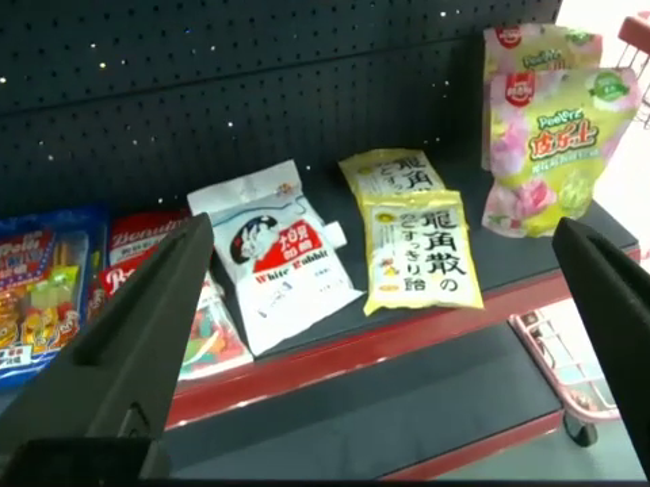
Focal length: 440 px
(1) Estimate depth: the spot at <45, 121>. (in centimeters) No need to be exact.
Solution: Roughly 52 centimeters.
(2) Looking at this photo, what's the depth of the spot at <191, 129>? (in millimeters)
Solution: Roughly 573 millimeters.
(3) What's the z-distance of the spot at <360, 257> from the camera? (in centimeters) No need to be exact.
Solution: Roughly 54 centimeters.
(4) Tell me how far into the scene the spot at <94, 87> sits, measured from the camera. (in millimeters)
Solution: Roughly 510 millimeters.
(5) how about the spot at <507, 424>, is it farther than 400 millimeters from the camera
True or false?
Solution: True.
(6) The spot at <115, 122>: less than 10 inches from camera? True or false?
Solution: False.
